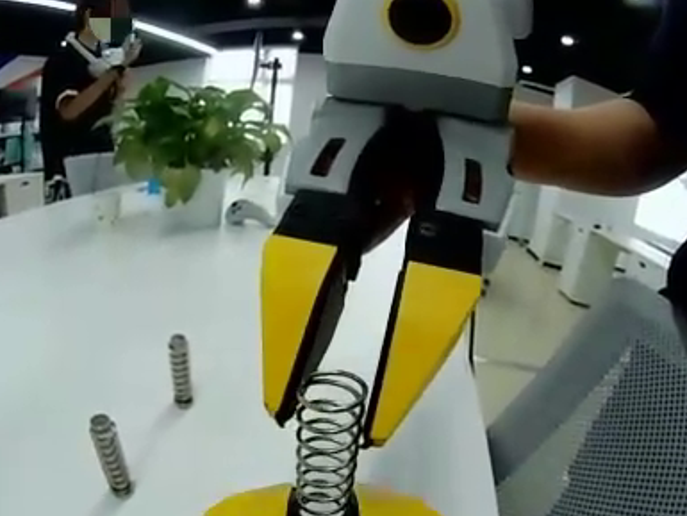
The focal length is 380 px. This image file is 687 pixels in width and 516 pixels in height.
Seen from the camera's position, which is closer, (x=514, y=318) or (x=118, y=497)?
(x=118, y=497)

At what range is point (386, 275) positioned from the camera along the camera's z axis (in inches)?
23.53

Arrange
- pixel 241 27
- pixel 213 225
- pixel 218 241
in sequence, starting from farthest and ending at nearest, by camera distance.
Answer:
pixel 241 27 → pixel 213 225 → pixel 218 241

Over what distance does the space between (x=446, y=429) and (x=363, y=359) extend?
112 millimetres

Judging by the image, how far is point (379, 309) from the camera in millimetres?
464

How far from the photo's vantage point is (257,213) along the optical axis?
0.840 metres

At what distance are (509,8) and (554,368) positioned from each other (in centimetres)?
24.1

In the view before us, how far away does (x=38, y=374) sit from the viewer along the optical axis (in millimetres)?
241

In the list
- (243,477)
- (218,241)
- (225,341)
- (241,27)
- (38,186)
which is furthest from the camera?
(241,27)

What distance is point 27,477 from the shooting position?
14.4 cm

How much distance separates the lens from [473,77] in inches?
5.11

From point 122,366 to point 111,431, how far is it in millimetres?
149

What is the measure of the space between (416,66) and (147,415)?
0.891 feet

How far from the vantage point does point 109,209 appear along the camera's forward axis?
0.678 metres

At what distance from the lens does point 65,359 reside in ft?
0.885

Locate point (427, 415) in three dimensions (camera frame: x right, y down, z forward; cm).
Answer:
(6.8, 12.3, 27.7)

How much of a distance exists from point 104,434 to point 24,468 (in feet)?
0.320

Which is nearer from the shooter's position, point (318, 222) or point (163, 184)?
point (318, 222)

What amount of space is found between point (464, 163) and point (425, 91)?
3.7 cm

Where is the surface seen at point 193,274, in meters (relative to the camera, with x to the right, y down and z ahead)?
(-0.214, 0.019, 0.510)

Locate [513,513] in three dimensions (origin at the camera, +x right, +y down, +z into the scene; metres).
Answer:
(0.132, 0.188, 0.216)

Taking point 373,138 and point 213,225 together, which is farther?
point 213,225

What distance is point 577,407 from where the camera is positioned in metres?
0.220
